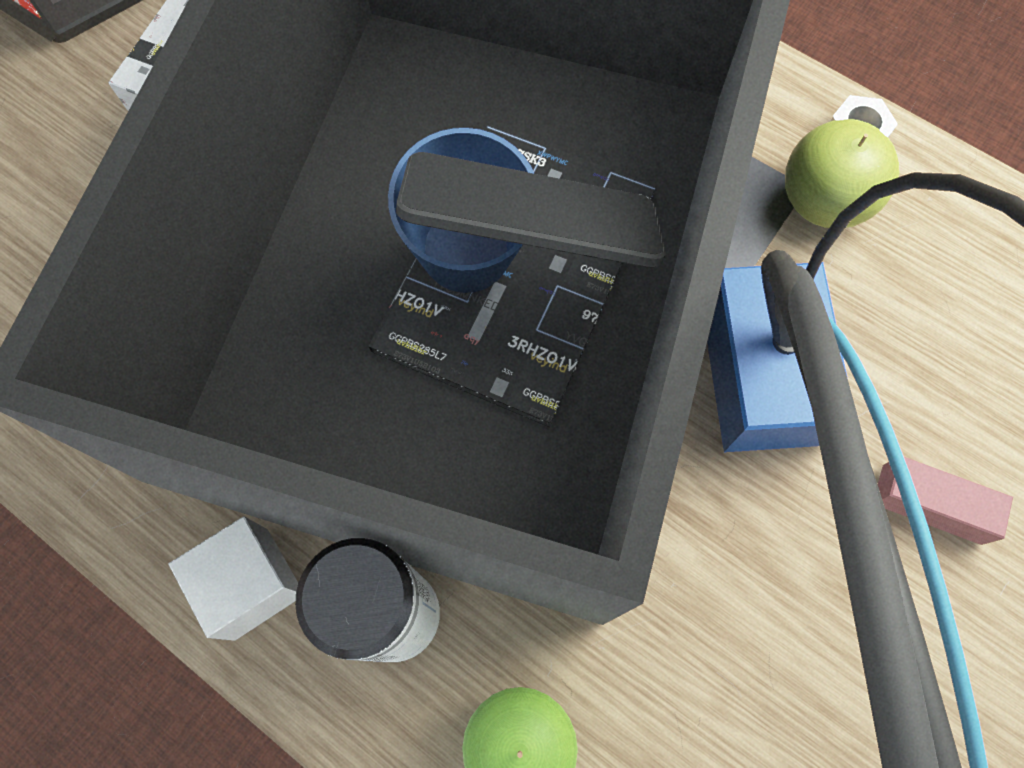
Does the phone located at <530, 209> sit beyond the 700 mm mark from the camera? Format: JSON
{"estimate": false}
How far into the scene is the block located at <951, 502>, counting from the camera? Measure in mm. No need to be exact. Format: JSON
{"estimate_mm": 482}
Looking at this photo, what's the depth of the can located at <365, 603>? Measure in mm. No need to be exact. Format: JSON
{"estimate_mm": 363}
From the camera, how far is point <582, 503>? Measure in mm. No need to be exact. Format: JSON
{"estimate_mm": 508}
